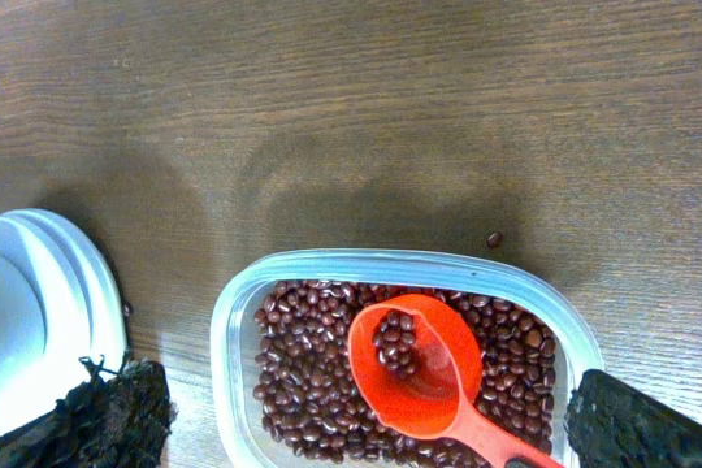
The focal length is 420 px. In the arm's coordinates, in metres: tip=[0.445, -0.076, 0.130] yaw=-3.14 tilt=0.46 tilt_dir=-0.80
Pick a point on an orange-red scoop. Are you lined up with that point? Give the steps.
Orange-red scoop: pixel (421, 404)
Spot straight below the gripper: (441, 300)
Error right in the image ≈ -0.008 m
Error up in the image ≈ -0.050 m
Image right, in the arm's axes = (cos(yaw), sin(yaw)) = (cos(-3.14), sin(-3.14)) = (-1.000, -0.002)
Image up, in the arm's axes = (-sin(yaw), cos(yaw)) = (0.002, -1.000)
Move = error right · image right + error up · image up = -0.008 · (-1.000, -0.002) + (-0.050) · (0.002, -1.000) = (0.008, 0.050) m
New position = tip + move = (0.445, -0.076) + (0.008, 0.050) = (0.453, -0.026) m
Length of the move = √(0.008² + 0.050²) = 0.051 m
Lined up (within 0.02 m)? 0.051 ≥ 0.02, so no
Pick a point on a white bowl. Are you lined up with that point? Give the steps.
White bowl: pixel (3, 311)
Spot straight below the gripper: (441, 300)
Error right in the image ≈ -0.273 m
Error up in the image ≈ -0.034 m
Image right, in the arm's axes = (cos(yaw), sin(yaw)) = (cos(-3.14), sin(-3.14)) = (-1.000, -0.002)
Image up, in the arm's axes = (-sin(yaw), cos(yaw)) = (0.002, -1.000)
Move = error right · image right + error up · image up = -0.273 · (-1.000, -0.002) + (-0.034) · (0.002, -1.000) = (0.273, 0.035) m
New position = tip + move = (0.445, -0.076) + (0.273, 0.035) = (0.718, -0.041) m
Length of the move = √(0.273² + 0.035²) = 0.275 m
Lined up (within 0.02 m)? 0.275 ≥ 0.02, so no
